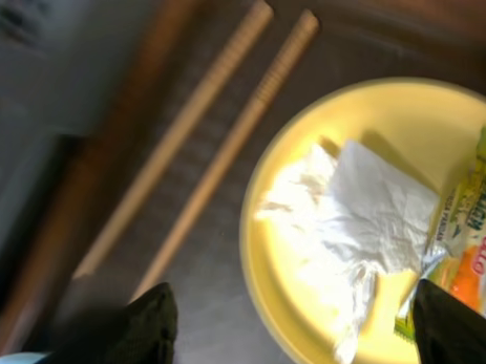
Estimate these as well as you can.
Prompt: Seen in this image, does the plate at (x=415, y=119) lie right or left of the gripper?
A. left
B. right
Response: B

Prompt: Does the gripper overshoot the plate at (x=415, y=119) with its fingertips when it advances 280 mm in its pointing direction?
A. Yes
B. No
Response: A

